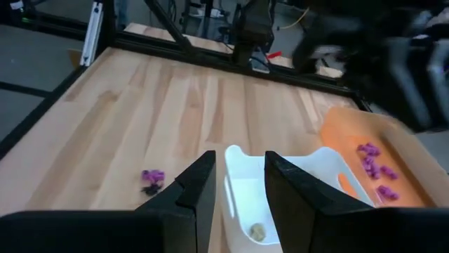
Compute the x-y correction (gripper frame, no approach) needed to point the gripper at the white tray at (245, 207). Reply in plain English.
Go 23 millimeters right and 181 millimeters down.

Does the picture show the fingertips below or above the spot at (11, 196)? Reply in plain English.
In the picture, the fingertips are above the spot at (11, 196).

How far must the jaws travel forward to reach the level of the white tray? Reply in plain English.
Approximately 184 millimeters.

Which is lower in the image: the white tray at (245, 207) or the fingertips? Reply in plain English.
In the image, the white tray at (245, 207) appears lower than the fingertips.

